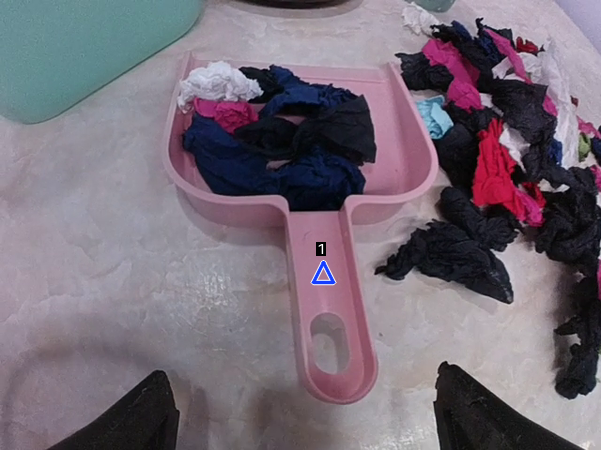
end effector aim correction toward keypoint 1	8 mm right and 13 mm up.
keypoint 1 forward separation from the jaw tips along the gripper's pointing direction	47 mm.
